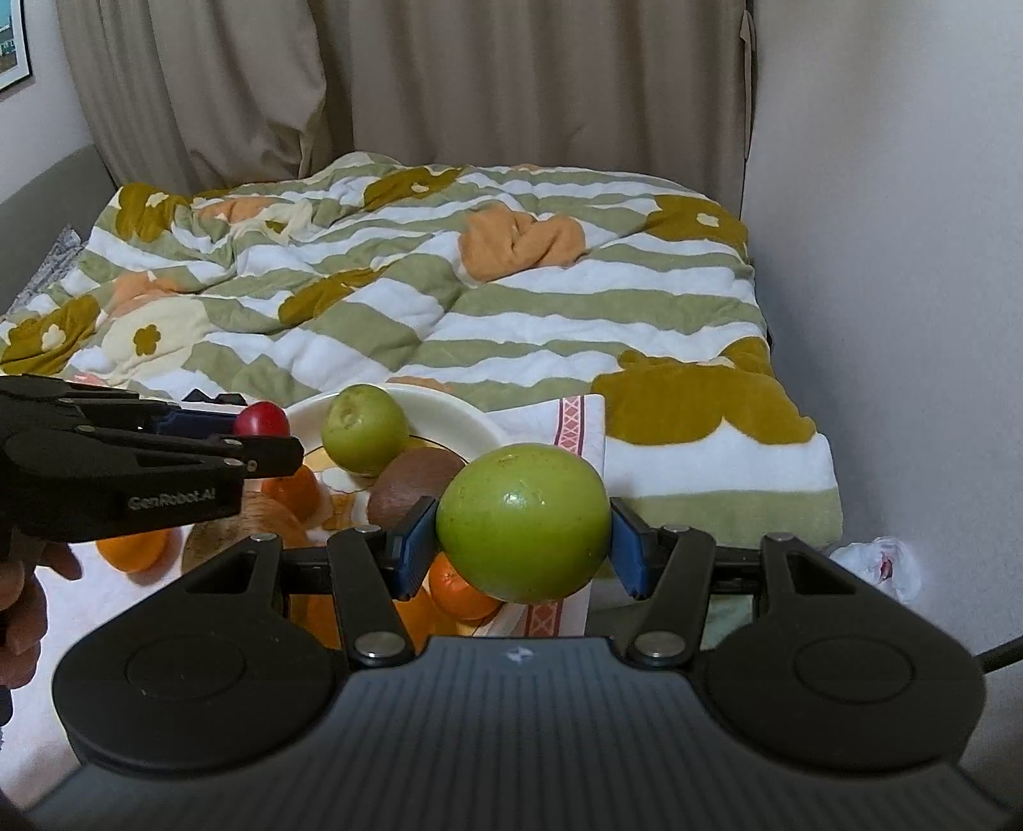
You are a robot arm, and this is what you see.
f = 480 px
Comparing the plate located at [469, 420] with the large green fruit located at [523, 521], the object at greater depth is the plate.
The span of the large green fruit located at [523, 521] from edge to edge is 0.047 m.
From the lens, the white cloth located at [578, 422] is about 0.316 m away.
